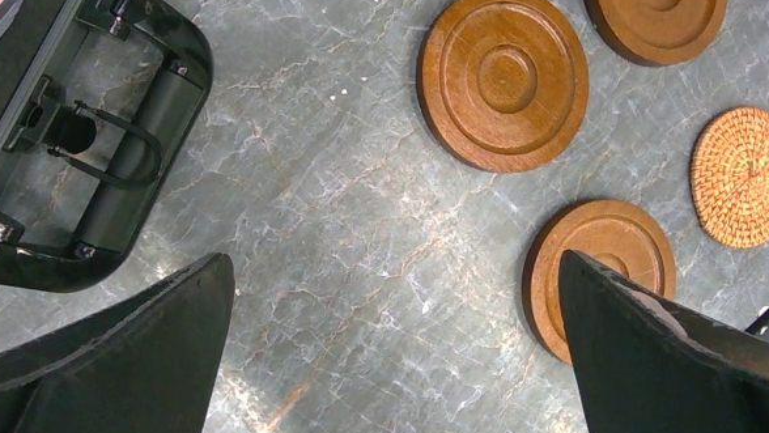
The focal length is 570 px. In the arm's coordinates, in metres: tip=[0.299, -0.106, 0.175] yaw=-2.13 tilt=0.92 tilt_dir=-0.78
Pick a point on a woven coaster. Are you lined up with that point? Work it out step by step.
Woven coaster: at (743, 158)
Where the gripper would land, going straight down: (311, 229)
Gap right in the image ≈ 0.303 m
Gap up in the image ≈ 0.042 m
Image right, in the arm's axes = (cos(yaw), sin(yaw)) = (cos(-2.13), sin(-2.13)) = (-0.531, -0.848)
Image up, in the arm's axes = (-sin(yaw), cos(yaw)) = (0.848, -0.531)
Move = gap right × image right + gap up × image up = 0.303 × (-0.531, -0.848) + 0.042 × (0.848, -0.531) = (-0.125, -0.279) m
Target = tip + move = (0.299, -0.106) + (-0.125, -0.279) = (0.174, -0.385) m
Distance to move = √((-0.125)² + (-0.279)²) = 0.306 m
Lined up (within 0.02 m)? 0.306 ≥ 0.02, so no
